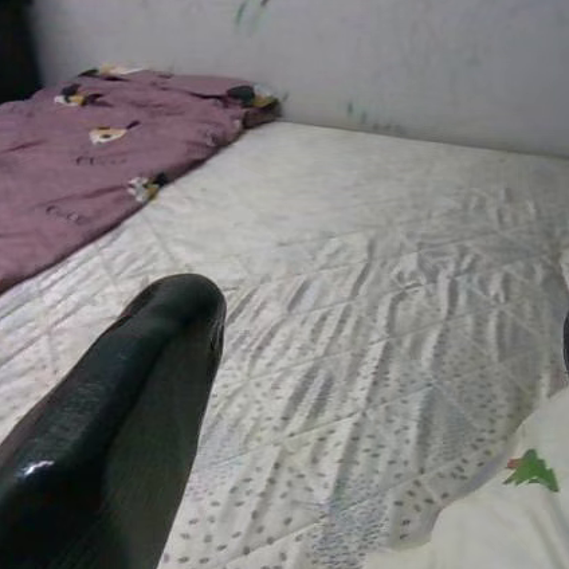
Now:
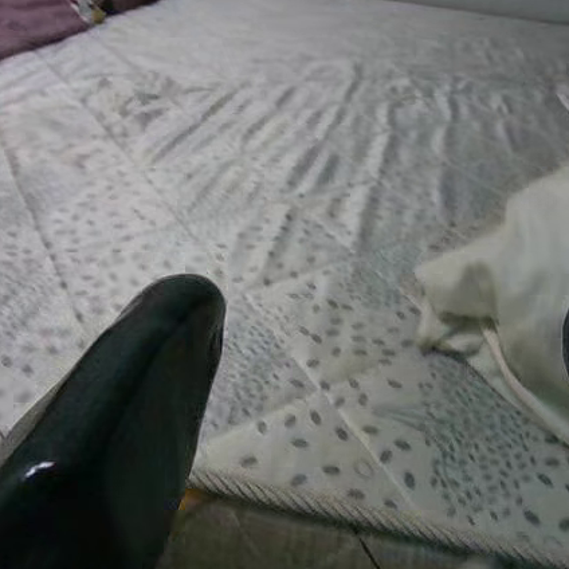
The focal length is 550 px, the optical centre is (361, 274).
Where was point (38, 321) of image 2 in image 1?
out of view
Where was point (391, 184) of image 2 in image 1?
[374, 416]
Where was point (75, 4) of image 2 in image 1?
[132, 188]
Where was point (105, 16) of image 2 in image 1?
[158, 189]
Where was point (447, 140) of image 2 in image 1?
[438, 347]
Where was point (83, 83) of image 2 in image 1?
[129, 285]
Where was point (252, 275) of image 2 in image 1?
[234, 544]
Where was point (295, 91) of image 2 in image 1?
[308, 287]
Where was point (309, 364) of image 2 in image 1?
out of view
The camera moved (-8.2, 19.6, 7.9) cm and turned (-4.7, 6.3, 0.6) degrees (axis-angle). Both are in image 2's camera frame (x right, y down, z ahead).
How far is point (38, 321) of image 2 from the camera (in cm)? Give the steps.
Same point in image 1: out of view, so can't triangulate
Estimated depth ≈ 34.5 cm
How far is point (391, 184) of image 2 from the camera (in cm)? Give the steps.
Same point in image 1: (374, 416)
Lens distortion: small
Without the rotation = (374, 416) rotated by (4.7, -6.3, -0.6) degrees = (315, 369)
Parallax in y = 369 − 184 = 185 px
Pixels from centre = 369 − 274 = 95 px
Depth = (focal length × move down − pixels from centre × move ahead) ÷ parallax = (550 × 19.6 − 95 × 7.9) ÷ 185 = (10780 − 750.5) ÷ 185 = 10029.5 ÷ 185 = 54.2 cm
